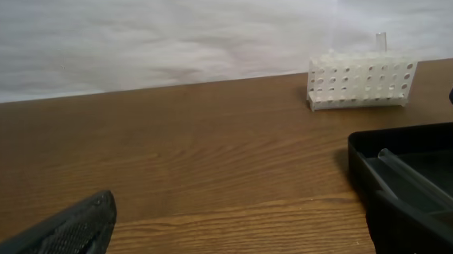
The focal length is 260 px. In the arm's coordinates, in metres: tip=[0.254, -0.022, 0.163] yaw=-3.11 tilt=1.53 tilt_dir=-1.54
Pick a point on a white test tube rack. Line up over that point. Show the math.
White test tube rack: pixel (360, 80)
Where the gripper would land: below the image
Error right in the image ≈ 0.190 m
Error up in the image ≈ 0.377 m
Image right, in the arm's axes = (cos(yaw), sin(yaw)) = (cos(-3.11), sin(-3.11)) = (-1.000, -0.032)
Image up, in the arm's axes = (-sin(yaw), cos(yaw)) = (0.032, -1.000)
Move = error right × image right + error up × image up = 0.190 × (-1.000, -0.032) + 0.377 × (0.032, -1.000) = (-0.178, -0.383) m
New position = tip + move = (0.254, -0.022) + (-0.178, -0.383) = (0.076, -0.405) m
Distance to move = √((-0.178)² + (-0.383)²) = 0.422 m
Lined up already (within 0.02 m)? 0.422 ≥ 0.02, so no
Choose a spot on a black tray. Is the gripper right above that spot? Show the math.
Black tray: pixel (412, 146)
Where the gripper would land: below the image
Error right in the image ≈ 0.219 m
Error up in the image ≈ 0.234 m
Image right, in the arm's axes = (cos(yaw), sin(yaw)) = (cos(-3.11), sin(-3.11)) = (-1.000, -0.032)
Image up, in the arm's axes = (-sin(yaw), cos(yaw)) = (0.032, -1.000)
Move = error right × image right + error up × image up = 0.219 × (-1.000, -0.032) + 0.234 × (0.032, -1.000) = (-0.212, -0.241) m
New position = tip + move = (0.254, -0.022) + (-0.212, -0.241) = (0.042, -0.263) m
Distance to move = √((-0.212)² + (-0.241)²) = 0.321 m
Lined up (within 0.02 m)? 0.321 ≥ 0.02, so no
